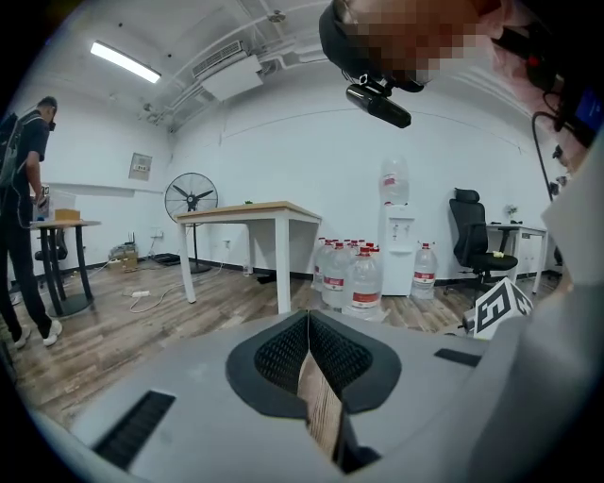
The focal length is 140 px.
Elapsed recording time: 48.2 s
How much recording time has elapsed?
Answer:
48.2 seconds
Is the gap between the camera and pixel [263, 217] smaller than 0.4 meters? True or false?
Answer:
False.
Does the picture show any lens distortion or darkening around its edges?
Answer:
Yes, fisheye distortion with dark corners.
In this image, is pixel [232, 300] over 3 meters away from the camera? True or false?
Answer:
False.
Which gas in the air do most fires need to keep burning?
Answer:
Oxygen
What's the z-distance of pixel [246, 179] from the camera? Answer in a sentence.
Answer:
Its depth is about 1.75 meters.
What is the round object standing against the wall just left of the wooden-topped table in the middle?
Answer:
It is a large standing fan.
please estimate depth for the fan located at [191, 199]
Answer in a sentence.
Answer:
It's 1.61 meters away.
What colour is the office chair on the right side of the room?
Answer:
The office chair is black.
